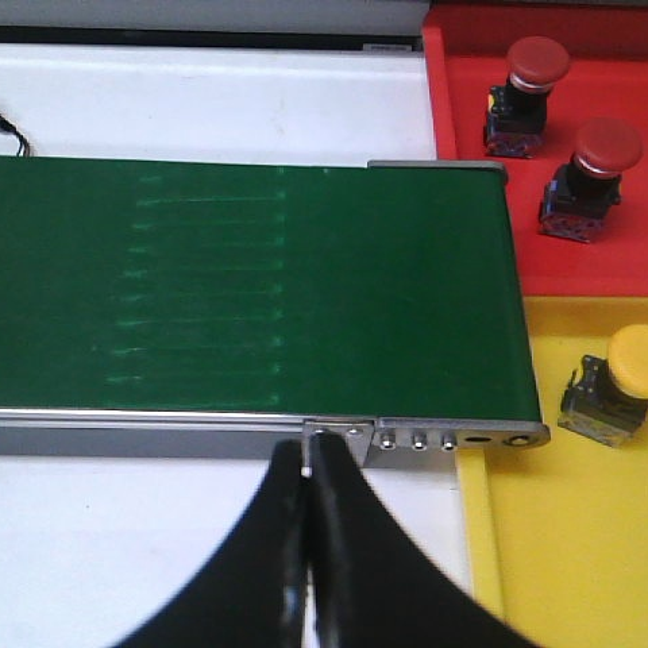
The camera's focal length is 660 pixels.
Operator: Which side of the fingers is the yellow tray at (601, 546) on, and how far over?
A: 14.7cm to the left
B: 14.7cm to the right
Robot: B: 14.7cm to the right
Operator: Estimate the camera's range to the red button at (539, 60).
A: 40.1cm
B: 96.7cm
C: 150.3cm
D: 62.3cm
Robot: A: 40.1cm
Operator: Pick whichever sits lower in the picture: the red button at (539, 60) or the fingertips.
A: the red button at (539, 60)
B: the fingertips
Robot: B: the fingertips
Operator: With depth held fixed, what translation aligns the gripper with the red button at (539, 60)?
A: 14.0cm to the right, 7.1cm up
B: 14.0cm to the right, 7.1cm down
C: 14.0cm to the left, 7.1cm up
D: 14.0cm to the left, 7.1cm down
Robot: A: 14.0cm to the right, 7.1cm up
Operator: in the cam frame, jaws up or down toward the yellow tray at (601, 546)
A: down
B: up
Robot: A: down
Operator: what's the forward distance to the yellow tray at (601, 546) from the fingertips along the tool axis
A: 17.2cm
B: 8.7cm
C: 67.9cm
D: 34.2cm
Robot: A: 17.2cm
